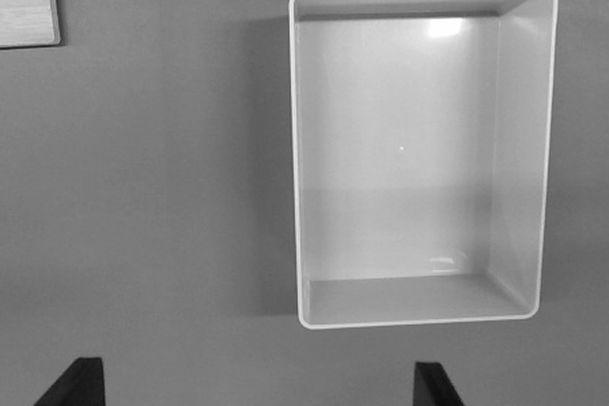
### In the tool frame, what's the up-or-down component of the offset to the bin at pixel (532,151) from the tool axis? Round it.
2 in up.

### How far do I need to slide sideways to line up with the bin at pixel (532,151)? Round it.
For the bin at pixel (532,151): 10 in to the right.

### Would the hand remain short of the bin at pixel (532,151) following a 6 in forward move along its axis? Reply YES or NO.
YES

